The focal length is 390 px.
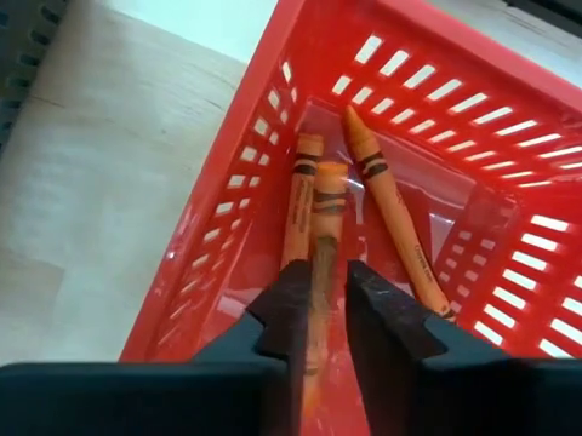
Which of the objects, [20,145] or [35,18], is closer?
[35,18]

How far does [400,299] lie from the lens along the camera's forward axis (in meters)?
0.08

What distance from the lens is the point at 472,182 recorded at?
0.14 m

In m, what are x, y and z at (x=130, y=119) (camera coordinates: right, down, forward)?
(-0.054, -0.033, 0.131)

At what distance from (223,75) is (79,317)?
0.10m

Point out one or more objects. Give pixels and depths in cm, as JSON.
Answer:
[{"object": "orange crayon", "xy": [325, 235], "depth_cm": 12.3}, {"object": "red bin", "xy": [541, 242], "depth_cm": 13.1}]

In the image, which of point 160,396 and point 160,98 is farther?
point 160,98

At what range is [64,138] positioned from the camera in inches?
5.15

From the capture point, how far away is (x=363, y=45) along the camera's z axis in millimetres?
91

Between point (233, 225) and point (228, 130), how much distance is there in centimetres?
4.9

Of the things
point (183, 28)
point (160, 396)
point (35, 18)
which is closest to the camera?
point (160, 396)

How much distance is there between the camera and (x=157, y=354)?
9.5 centimetres

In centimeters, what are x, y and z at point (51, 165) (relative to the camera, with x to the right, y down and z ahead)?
(-8.0, -1.8, 13.2)

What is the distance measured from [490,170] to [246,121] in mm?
93

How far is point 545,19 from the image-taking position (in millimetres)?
133

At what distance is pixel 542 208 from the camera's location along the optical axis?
0.434 feet

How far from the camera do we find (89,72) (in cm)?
12.8

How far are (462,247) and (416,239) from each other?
0.83 inches
